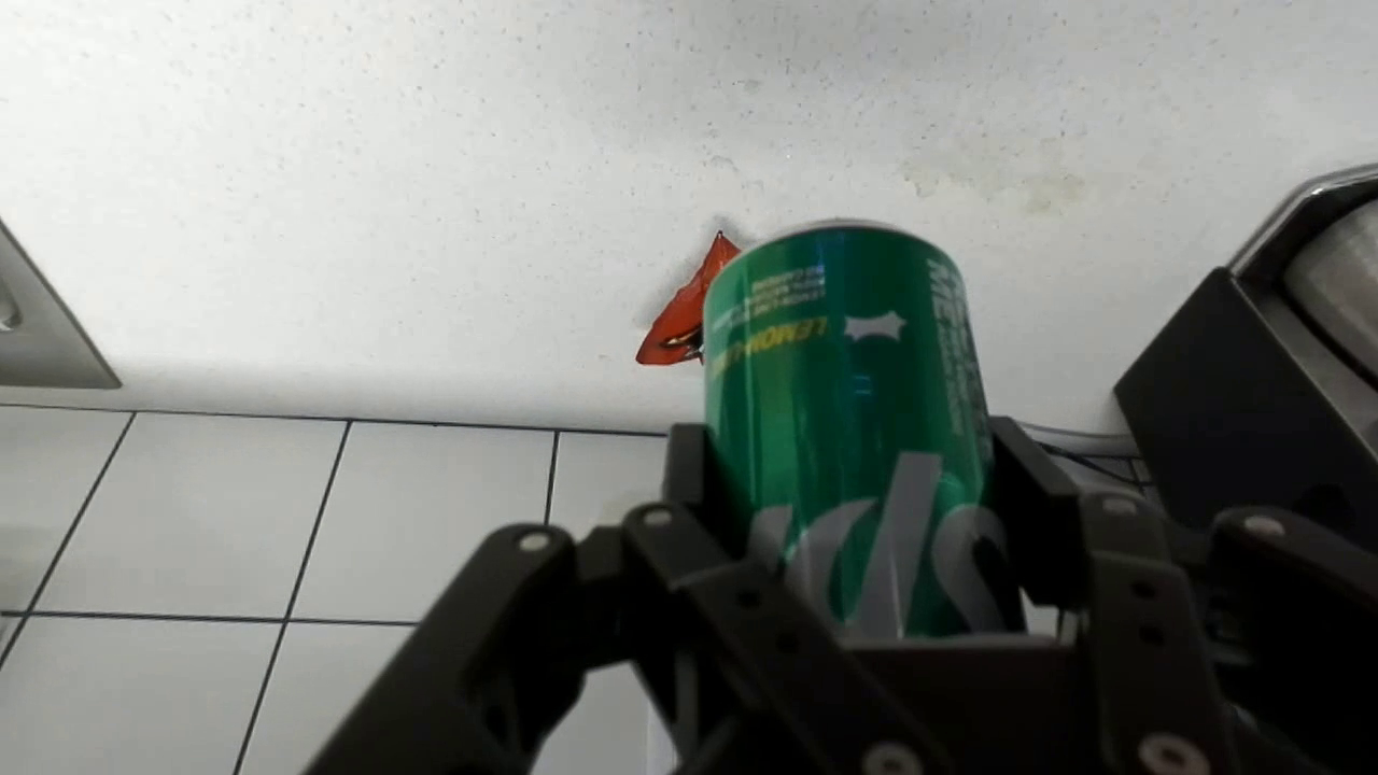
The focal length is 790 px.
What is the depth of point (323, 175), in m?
0.549
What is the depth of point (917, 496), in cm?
13.0
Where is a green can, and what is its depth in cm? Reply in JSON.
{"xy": [848, 428], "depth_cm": 13.5}
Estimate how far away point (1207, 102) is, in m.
0.510
